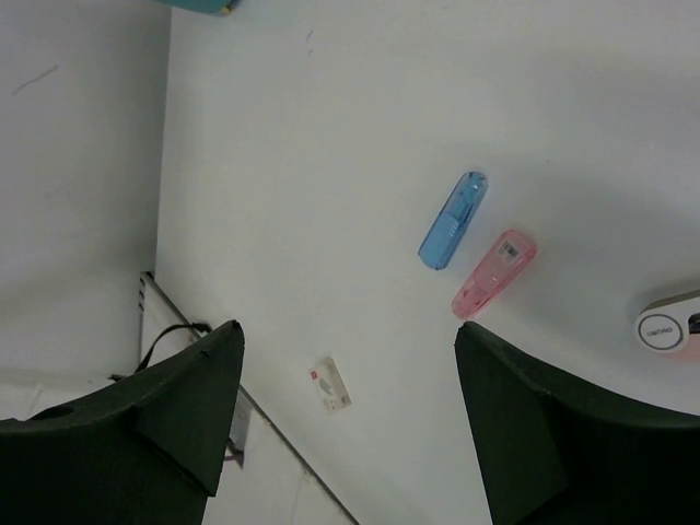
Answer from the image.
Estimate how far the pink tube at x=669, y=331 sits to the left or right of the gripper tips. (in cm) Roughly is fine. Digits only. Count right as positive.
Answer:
18
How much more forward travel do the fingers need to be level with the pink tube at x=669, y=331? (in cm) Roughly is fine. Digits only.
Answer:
4
